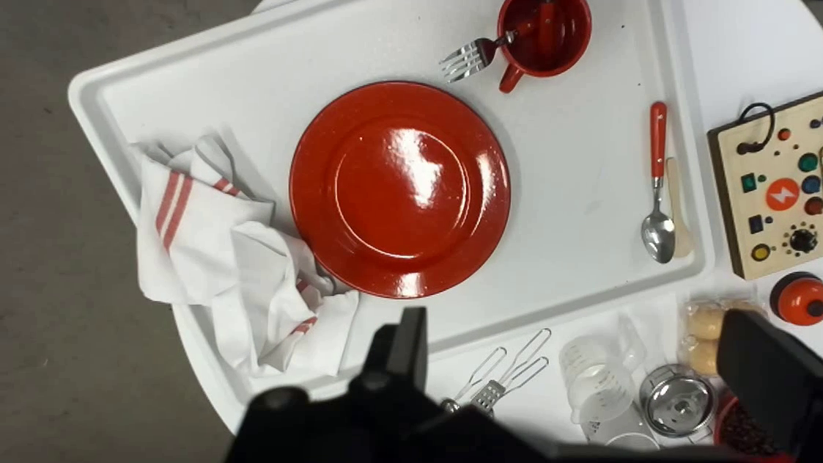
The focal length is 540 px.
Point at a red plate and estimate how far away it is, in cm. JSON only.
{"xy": [399, 191], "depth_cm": 63.9}
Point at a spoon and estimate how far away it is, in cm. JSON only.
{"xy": [657, 191], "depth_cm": 64.7}
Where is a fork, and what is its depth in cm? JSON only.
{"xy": [470, 59], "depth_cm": 48.6}
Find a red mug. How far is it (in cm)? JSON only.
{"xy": [561, 37], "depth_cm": 55.4}
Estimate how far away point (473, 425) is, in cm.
9.6
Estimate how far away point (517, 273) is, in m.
0.683
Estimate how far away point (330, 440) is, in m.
0.111
